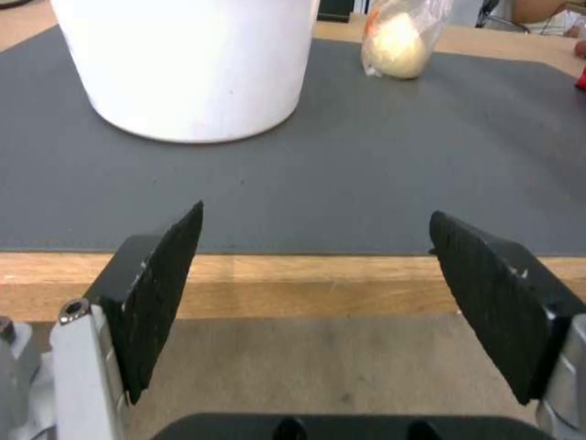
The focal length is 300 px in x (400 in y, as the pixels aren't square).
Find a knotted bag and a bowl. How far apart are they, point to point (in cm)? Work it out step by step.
Knotted bag: pixel (396, 45), depth ≈ 35.8 cm
Bowl: pixel (184, 62), depth ≈ 18.2 cm
Gap in the image plane ≈ 21.1 cm
Depth gap = 35.8 − 18.2 = 17.6 cm
Straight-line distance = √(gap in the image plane² + depth gap²) = √(21.1² + 17.6²) = 27.5 cm
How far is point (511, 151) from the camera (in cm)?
27.3
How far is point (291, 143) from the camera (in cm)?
23.8
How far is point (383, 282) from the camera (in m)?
0.158
